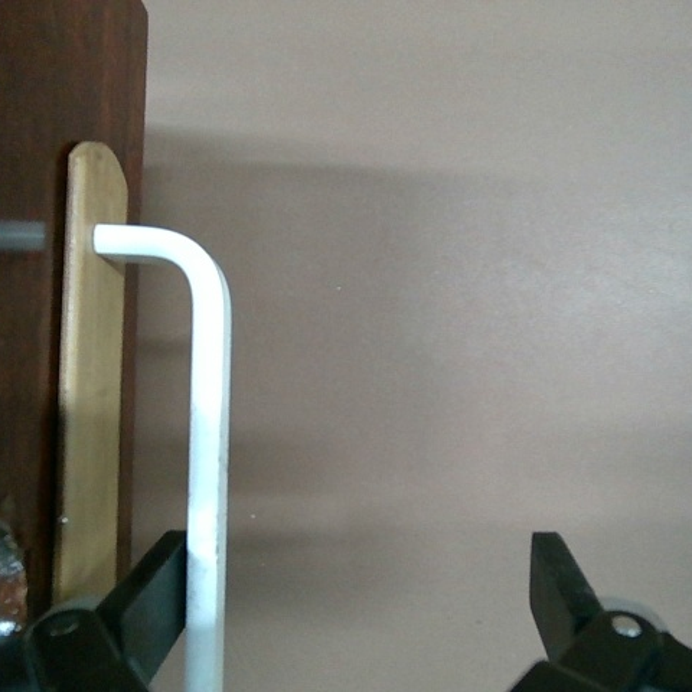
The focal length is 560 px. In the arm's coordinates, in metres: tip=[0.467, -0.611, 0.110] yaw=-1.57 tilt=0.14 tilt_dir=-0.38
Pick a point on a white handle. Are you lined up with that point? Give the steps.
White handle: at (205, 433)
Going straight down, the gripper lands at: (369, 484)
Offset right in the picture ≈ -0.039 m
Offset up in the picture ≈ 0.041 m
Picture right, in the arm's axes = (cos(yaw), sin(yaw)) = (cos(-1.57), sin(-1.57)) = (0.001, -1.000)
Picture up, in the arm's axes = (-sin(yaw), cos(yaw)) = (1.000, 0.001)
Move = offset right * picture right + offset up * picture up = -0.039 * (0.001, -1.000) + 0.041 * (1.000, 0.001) = (0.041, 0.039) m
New position = tip + move = (0.467, -0.611) + (0.041, 0.039) = (0.508, -0.572) m
Distance to move = sqrt(0.041^2 + 0.039^2) = 0.057 m
Lined up (within 0.02 m)? 0.057 >= 0.02, so no
